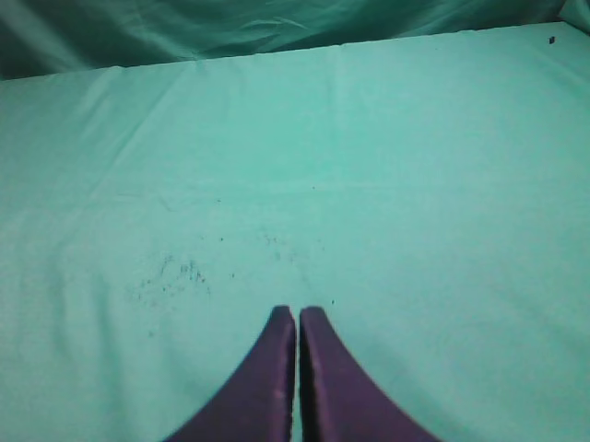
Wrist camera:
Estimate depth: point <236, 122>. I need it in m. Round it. Maybe 0.52 meters.
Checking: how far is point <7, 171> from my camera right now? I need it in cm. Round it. 51 centimeters, roughly.
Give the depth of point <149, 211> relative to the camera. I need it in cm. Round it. Close to 40 centimeters.
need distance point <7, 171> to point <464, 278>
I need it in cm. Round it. The distance is about 49 centimeters.
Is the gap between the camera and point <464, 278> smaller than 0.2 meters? no
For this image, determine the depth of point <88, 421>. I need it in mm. Around 255 millimeters.
